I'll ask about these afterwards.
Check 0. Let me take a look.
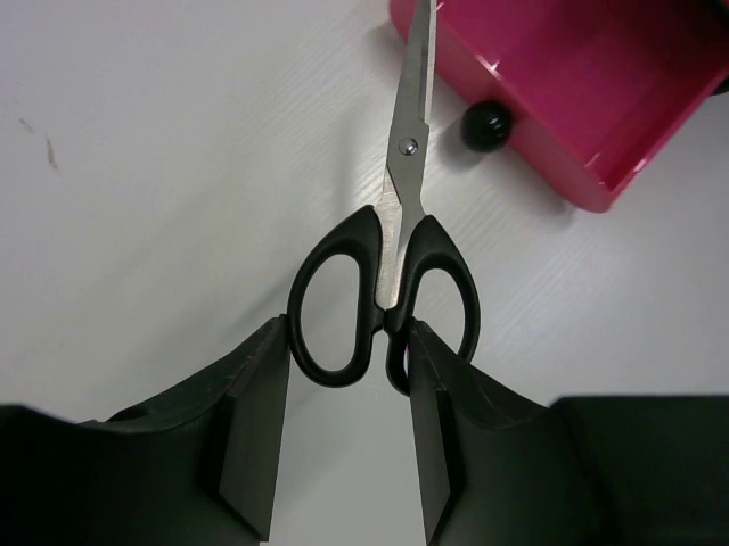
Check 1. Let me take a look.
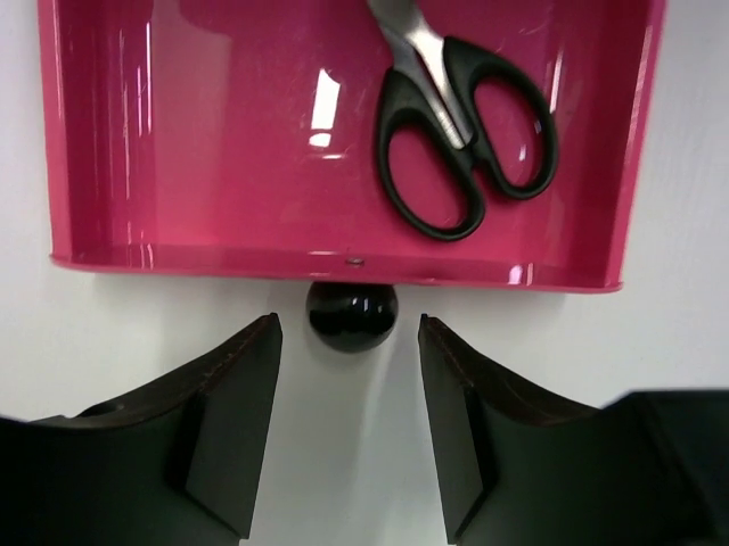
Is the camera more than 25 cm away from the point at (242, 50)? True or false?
false
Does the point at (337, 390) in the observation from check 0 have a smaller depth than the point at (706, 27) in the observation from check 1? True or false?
false
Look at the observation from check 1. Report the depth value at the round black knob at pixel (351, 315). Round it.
14 cm
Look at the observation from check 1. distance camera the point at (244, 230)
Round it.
16 cm
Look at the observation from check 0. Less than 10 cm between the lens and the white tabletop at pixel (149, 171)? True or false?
false
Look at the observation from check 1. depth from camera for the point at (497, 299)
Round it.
18 cm
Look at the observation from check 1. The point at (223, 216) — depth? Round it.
16 cm
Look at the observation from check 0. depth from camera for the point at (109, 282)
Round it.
26 cm
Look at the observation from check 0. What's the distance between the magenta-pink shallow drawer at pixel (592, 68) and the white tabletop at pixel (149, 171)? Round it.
29 cm
